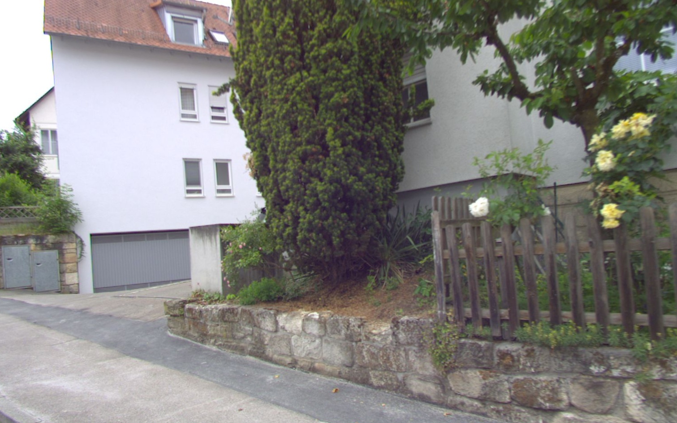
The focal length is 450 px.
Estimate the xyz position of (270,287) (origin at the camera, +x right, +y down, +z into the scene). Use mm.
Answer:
(-954, 1048, 6249)

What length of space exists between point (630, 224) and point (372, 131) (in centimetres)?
251

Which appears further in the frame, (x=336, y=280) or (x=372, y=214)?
(x=336, y=280)

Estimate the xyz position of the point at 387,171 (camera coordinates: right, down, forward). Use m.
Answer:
(0.52, -0.41, 4.80)

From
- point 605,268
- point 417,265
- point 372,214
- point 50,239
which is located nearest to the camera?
point 605,268

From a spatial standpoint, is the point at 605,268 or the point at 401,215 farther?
the point at 401,215

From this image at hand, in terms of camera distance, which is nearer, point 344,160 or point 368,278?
point 344,160

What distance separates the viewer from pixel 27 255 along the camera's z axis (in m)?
12.7

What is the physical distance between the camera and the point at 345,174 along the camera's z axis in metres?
4.20

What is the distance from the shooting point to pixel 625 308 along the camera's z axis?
3.07 m

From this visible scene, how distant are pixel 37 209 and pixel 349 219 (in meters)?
13.3

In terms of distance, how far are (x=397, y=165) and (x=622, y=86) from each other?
7.02ft

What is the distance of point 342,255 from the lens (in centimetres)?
447

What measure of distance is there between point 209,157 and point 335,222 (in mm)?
13299

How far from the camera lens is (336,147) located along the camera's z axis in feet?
13.8

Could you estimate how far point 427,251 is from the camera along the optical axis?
542cm

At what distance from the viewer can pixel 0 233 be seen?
12922mm

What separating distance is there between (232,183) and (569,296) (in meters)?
15.0

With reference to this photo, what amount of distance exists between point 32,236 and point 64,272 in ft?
4.52

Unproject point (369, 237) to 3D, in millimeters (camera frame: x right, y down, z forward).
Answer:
(315, 255, 4561)

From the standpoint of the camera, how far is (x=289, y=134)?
4.31 metres

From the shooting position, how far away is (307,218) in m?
4.53

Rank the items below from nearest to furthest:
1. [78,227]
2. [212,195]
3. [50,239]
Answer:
1. [50,239]
2. [78,227]
3. [212,195]
